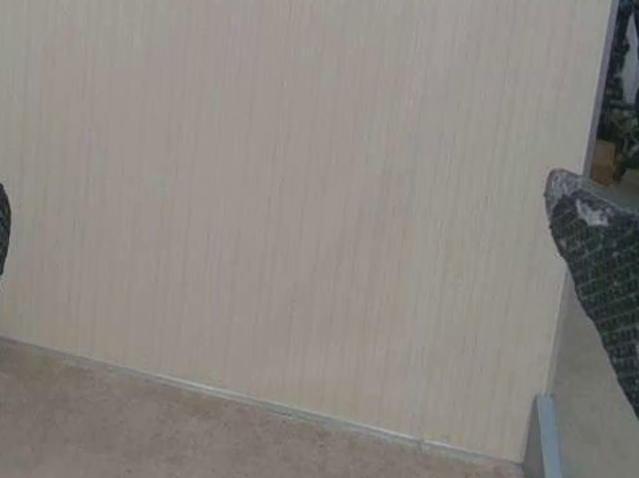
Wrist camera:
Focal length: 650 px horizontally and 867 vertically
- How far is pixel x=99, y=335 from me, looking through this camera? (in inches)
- Approximately 42.9 in
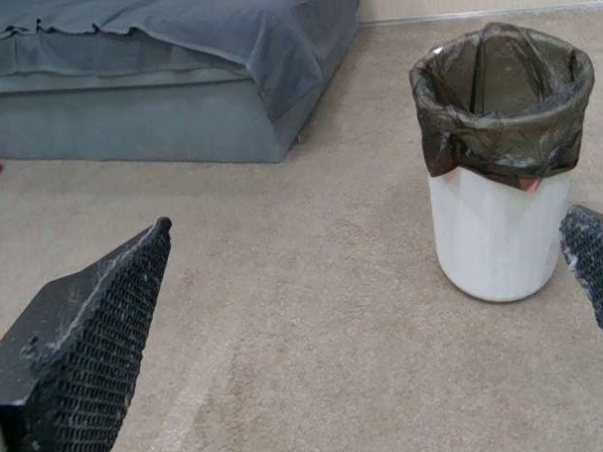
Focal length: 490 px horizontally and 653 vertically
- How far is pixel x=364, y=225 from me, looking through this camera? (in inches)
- Approximately 33.4 in
